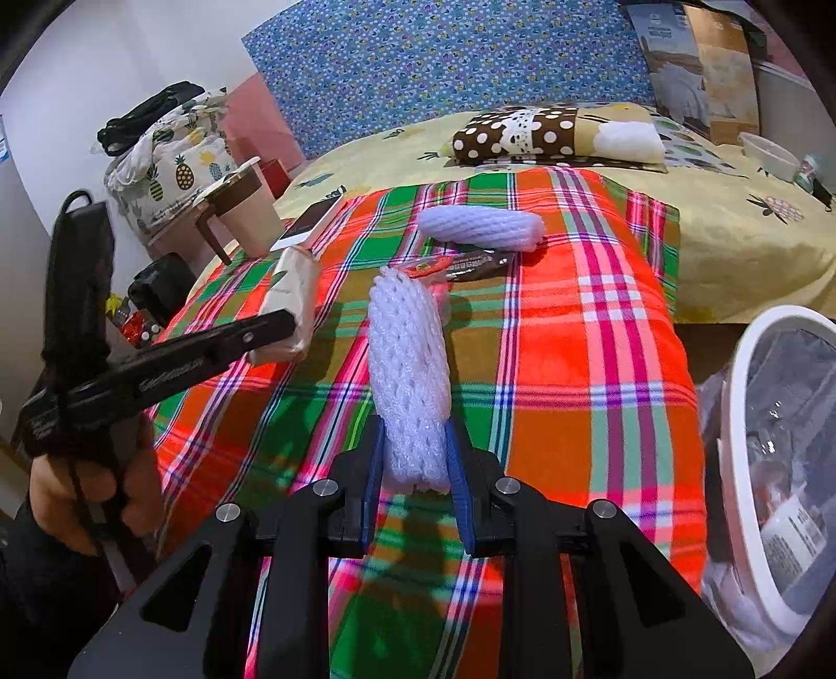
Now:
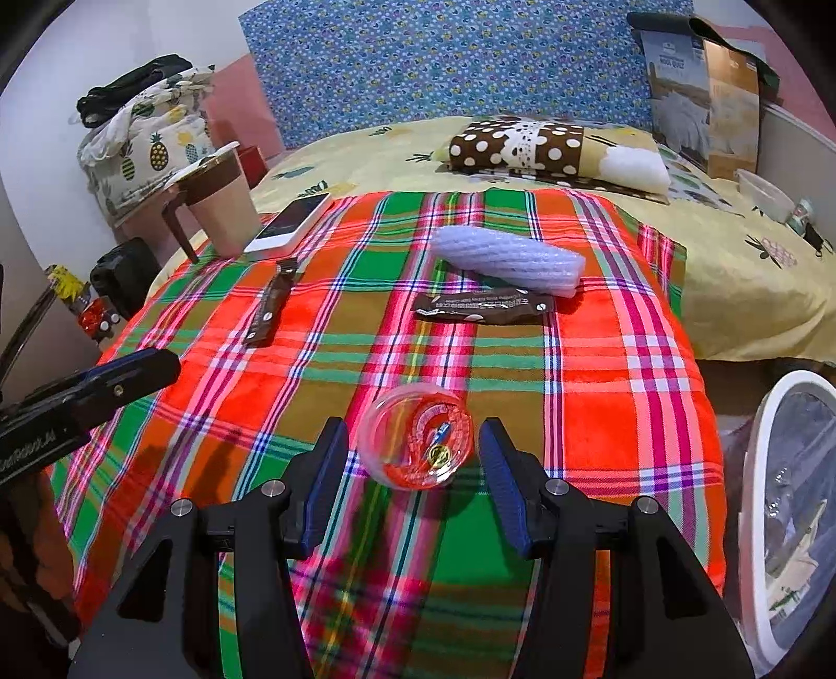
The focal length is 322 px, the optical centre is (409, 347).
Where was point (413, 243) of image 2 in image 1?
[407, 227]
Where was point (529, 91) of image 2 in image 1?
[530, 79]
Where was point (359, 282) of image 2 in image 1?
[362, 262]
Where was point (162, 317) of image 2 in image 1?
[201, 311]
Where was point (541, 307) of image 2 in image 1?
[503, 261]
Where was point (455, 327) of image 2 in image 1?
[435, 286]
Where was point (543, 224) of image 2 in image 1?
[520, 198]
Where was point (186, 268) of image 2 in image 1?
[221, 271]
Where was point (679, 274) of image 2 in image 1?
[673, 235]
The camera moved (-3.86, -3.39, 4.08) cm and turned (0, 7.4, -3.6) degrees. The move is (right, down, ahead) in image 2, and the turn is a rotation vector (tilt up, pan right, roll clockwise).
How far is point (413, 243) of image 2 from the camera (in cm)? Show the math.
In image 1: (407, 227)
Lens distortion: small
With the camera's turn undone = (407, 227) rotated by (0, -7.4, 3.6) degrees = (373, 225)
Disparity in x = 373 − 413 = -40 px
Pixels from centre = 373 − 409 = -36 px
Depth = (focal length × move right − pixels from centre × move ahead) / disparity = (322 × (-3.86) − (-36) × 4.08) / (-40) = (-1242.92 − (-146.88)) / (-40) = -1096.04 / (-40) = 27.4 cm
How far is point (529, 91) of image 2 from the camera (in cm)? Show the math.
In image 1: (530, 79)
Lens distortion: too large to triangulate
Depth by eye ≈ 87.7 cm
